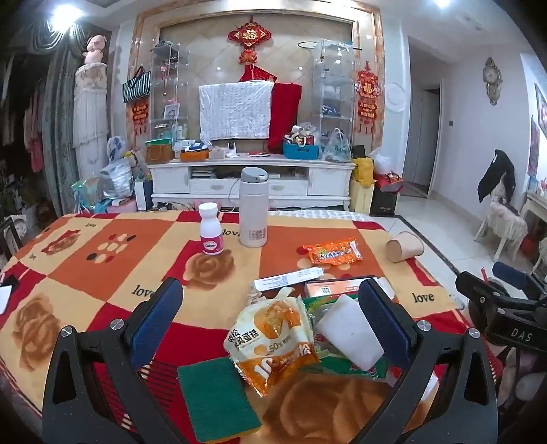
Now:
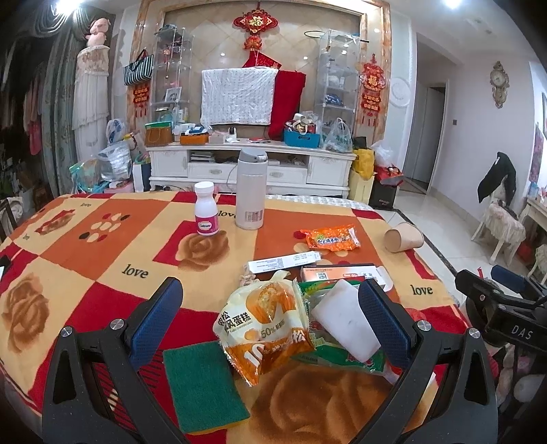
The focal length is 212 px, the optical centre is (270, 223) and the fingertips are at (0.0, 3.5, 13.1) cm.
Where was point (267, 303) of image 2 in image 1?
[274, 320]
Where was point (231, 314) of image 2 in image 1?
[240, 331]
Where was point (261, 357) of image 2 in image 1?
[270, 370]
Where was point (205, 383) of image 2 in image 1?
[217, 396]
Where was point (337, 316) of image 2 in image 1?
[340, 328]
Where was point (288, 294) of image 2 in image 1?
[293, 311]
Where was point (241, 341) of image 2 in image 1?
[251, 355]
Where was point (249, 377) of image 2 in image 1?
[260, 388]
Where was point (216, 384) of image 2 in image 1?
[229, 396]
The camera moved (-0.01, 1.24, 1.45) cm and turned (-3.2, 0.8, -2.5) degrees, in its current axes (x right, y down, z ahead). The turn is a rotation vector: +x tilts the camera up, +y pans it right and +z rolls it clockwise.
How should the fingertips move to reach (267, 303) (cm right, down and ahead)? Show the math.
Match in image 1: (274, 320)
Lens distortion: small
Without the rotation = (274, 320) rotated by (3.2, -0.8, 2.5) degrees = (267, 306)
Parallax in y = 306 - 303 = 3 px, too small to triangulate
Estimated depth ≈ 21.4 cm
Right of the camera ≈ -0.4 cm
Down from the camera ≈ 8.5 cm
From the fingertips = (right, down, depth) - fingertips = (-0.4, 8.5, 21.4) - (0.0, 3.5, 13.1) = (-0.4, 5.0, 8.3) cm
Would the fingertips close on that exact spot? no
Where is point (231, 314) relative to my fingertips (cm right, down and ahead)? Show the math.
Match in image 1: (240, 331)
Lens distortion: too large to triangulate
Estimated depth ≈ 20.6 cm
Right of the camera ≈ -4.1 cm
Down from the camera ≈ 9.6 cm
From the fingertips = (right, down, depth) - fingertips = (-4.1, 9.6, 20.6) - (0.0, 3.5, 13.1) = (-4.1, 6.1, 7.5) cm
Would the fingertips close on that exact spot? no
